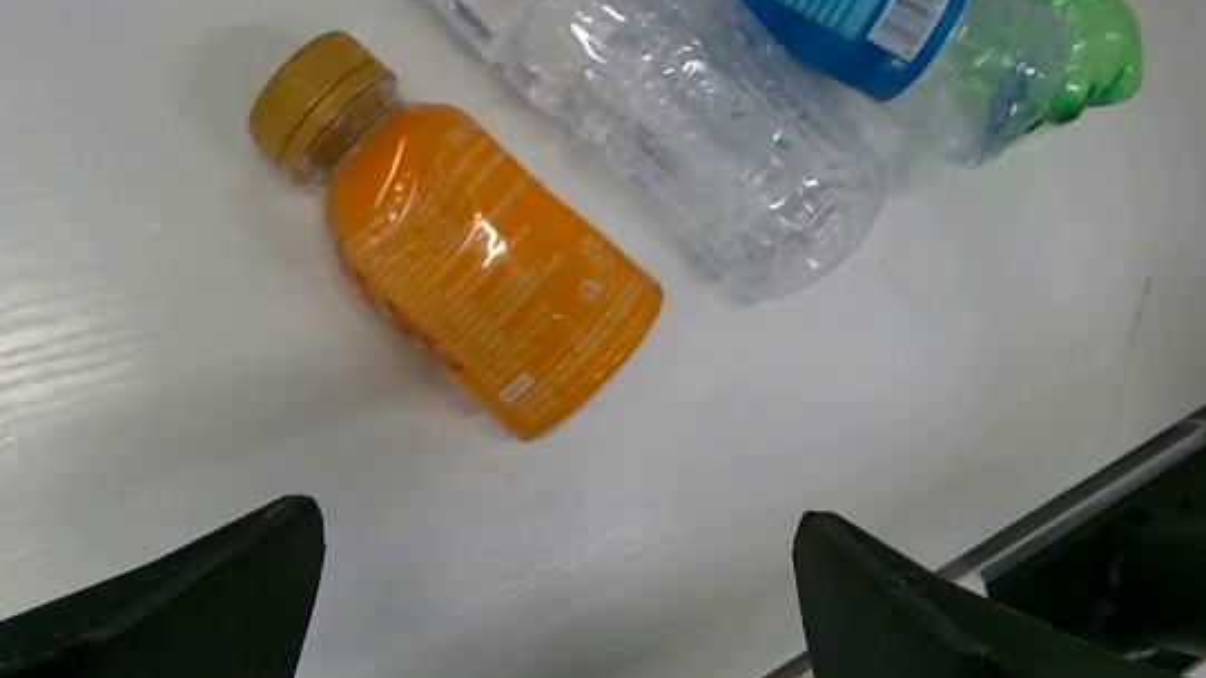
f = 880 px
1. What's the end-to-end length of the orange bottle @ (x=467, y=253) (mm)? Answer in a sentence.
It's about 116 mm long.
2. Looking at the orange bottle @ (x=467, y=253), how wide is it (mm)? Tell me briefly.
Maybe 53 mm.
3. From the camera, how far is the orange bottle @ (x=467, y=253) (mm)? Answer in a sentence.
I'd estimate 224 mm.
